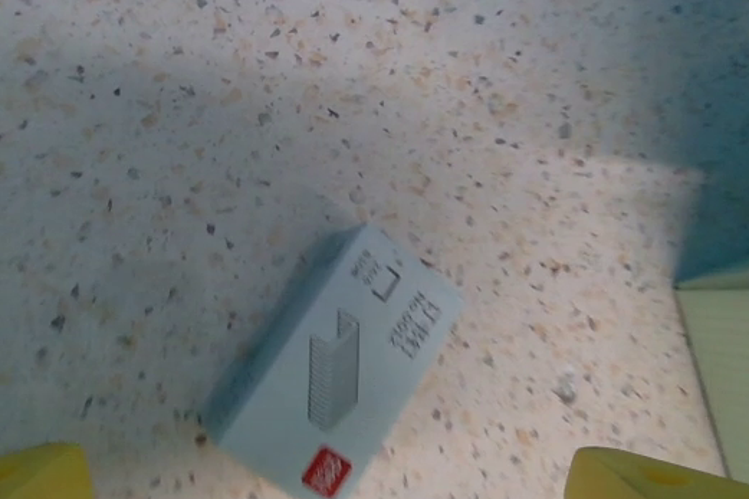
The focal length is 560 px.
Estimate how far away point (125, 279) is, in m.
0.12
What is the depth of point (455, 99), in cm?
14.6
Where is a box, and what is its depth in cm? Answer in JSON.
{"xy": [305, 413], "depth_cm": 11.3}
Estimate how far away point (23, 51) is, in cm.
11.4
